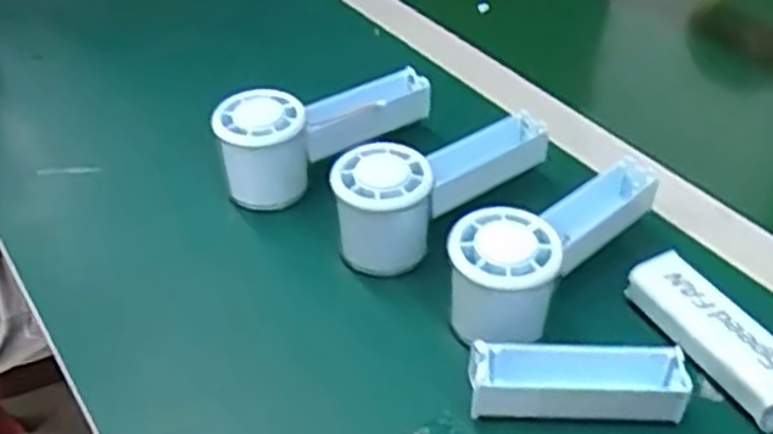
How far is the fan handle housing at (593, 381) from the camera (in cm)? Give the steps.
Endpoints: (468, 377), (692, 383)
Real size ≈ 11.0 cm
Size in pixels = √((692 − 468)² + (383 − 377)²) = 224 px
Focal length ≈ 810 px
Depth = focal length × real size ÷ size in pixels = 810 × 11.0 ÷ 224 = 39.8 cm
